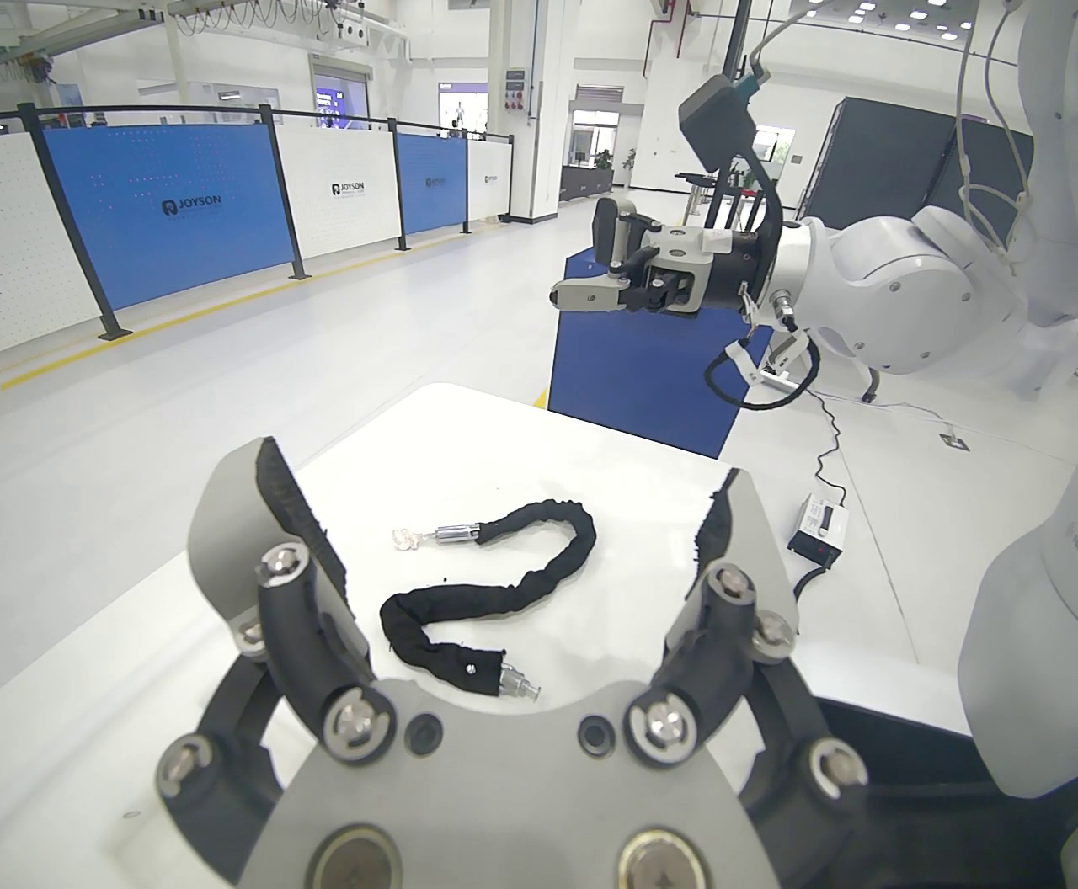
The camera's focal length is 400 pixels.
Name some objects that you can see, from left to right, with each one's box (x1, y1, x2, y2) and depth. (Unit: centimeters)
- blue barrier panel: [45, 125, 293, 309]; 205.5 cm
- white barrier panel: [276, 120, 401, 258]; 315.2 cm
- black fabric-covered chain lock: [380, 499, 596, 700]; 36.8 cm
- blue barrier panel: [398, 135, 467, 234]; 395.0 cm
- white barrier panel: [467, 140, 512, 220]; 462.0 cm
- blue barrier panel: [548, 249, 771, 457]; 82.5 cm
- white power adapter box: [788, 494, 849, 568]; 121.3 cm
- black partition screen: [798, 98, 1033, 237]; 246.2 cm

